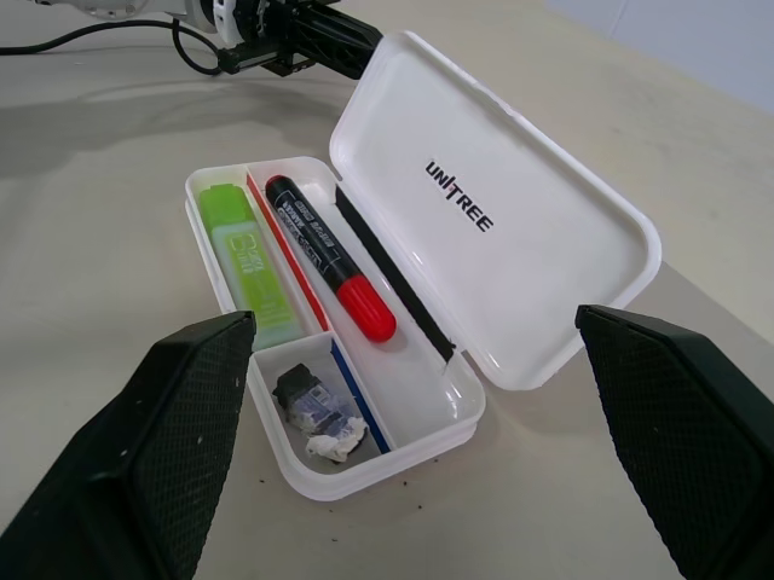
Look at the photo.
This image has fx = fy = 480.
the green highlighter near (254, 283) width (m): 0.023
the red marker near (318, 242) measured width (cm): 1.7
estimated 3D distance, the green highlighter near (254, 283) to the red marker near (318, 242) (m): 0.042
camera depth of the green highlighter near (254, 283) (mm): 226
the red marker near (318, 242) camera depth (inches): 9.8
